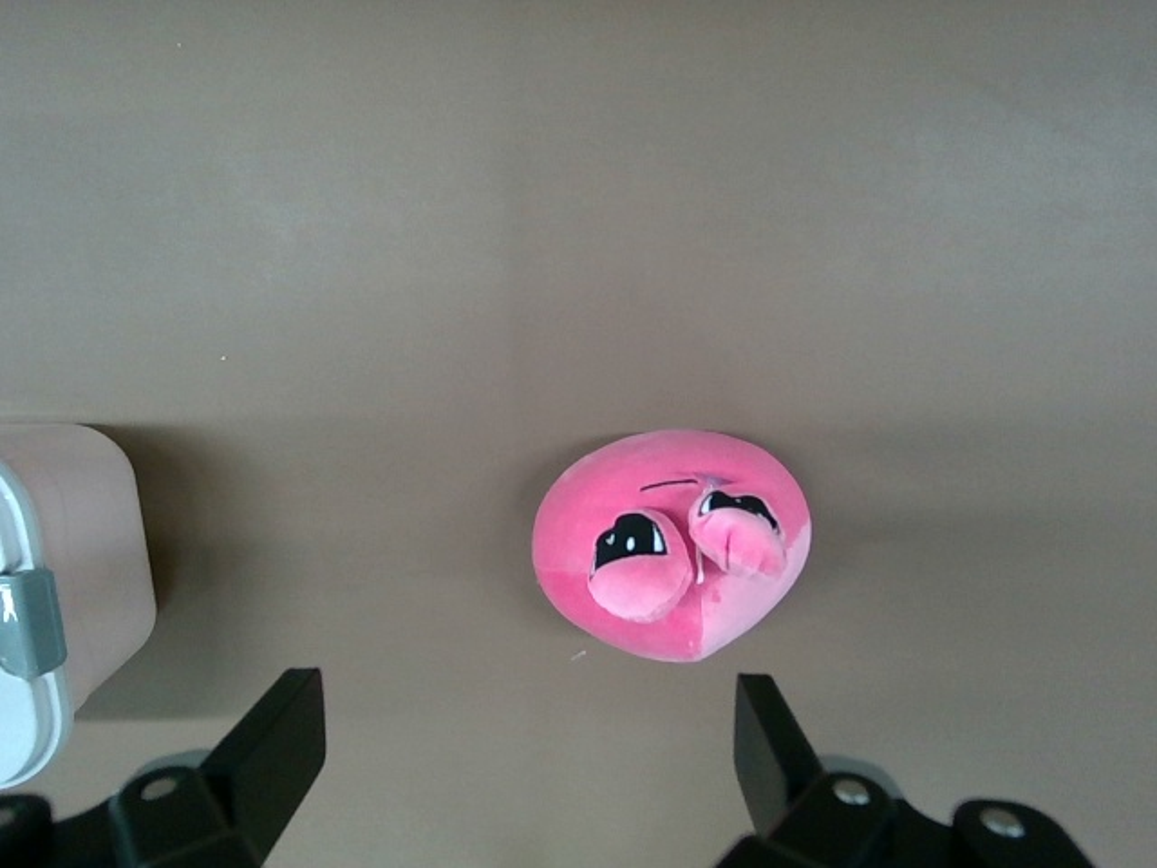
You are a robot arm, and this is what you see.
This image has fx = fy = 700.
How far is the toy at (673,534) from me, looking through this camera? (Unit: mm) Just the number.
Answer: 373
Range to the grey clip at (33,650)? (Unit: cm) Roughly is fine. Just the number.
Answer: 42
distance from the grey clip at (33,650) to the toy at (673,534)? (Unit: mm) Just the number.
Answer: 389
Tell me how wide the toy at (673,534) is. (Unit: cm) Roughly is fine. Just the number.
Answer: 17
